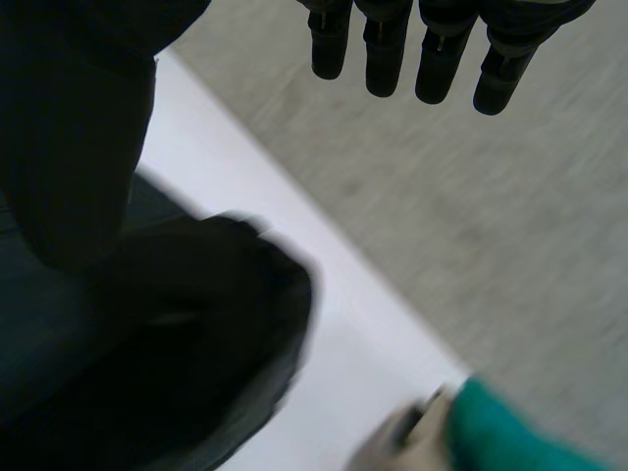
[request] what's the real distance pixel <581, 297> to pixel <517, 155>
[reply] 228 millimeters
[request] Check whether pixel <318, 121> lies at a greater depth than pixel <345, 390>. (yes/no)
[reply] Yes
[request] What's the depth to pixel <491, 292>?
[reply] 605 millimeters
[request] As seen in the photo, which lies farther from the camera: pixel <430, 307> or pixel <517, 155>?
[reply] Pixel <430, 307>
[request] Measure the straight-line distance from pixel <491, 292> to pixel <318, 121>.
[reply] 393 millimeters
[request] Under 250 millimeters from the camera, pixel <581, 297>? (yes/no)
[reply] No
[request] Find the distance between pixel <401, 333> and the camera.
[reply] 571 millimeters
